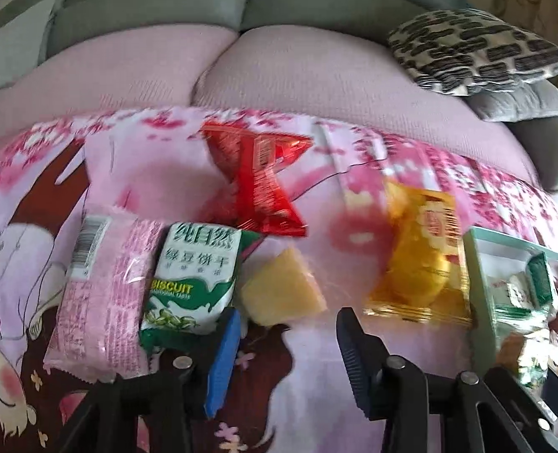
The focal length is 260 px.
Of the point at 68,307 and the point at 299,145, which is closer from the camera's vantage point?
the point at 68,307

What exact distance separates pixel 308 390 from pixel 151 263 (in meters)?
0.105

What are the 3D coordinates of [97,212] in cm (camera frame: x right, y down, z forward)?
(-10.5, -1.0, 12.3)

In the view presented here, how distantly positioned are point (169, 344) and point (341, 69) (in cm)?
42.4

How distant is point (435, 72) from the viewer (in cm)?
35.6

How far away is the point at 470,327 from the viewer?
0.140 m

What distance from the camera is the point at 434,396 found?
5.7 centimetres

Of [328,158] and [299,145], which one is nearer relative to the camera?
[299,145]

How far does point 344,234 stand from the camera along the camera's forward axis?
176mm

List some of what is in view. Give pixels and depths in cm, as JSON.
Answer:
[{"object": "pink cartoon-print cloth", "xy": [329, 379], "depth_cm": 12.0}, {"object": "green biscuit pack", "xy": [190, 283], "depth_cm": 11.5}, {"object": "pale yellow wedge snack", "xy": [282, 291], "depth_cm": 11.9}, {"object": "pink packet", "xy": [106, 295], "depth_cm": 9.8}, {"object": "box", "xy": [480, 295], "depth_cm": 13.5}, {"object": "yellow packet", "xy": [426, 265], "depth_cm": 12.5}]

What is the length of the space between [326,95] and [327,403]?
0.331 metres

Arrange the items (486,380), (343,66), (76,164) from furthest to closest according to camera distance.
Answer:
(343,66), (76,164), (486,380)

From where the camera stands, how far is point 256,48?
0.404 m

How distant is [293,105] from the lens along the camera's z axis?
0.288 meters

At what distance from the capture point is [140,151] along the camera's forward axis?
0.193 m

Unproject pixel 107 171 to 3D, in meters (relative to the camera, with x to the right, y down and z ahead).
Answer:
(-0.140, -0.048, 0.174)

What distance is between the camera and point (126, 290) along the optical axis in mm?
103

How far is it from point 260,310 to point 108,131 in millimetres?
232
